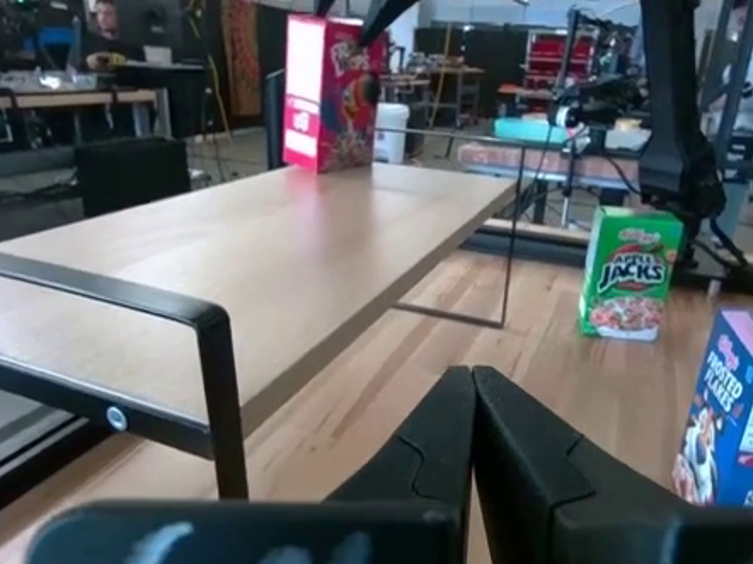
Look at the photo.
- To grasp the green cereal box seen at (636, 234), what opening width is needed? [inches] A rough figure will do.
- 3 inches
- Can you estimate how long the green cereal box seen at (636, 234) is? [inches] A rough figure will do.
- 5 inches
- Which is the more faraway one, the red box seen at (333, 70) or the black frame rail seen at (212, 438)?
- the red box
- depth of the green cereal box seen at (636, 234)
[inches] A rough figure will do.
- 20 inches
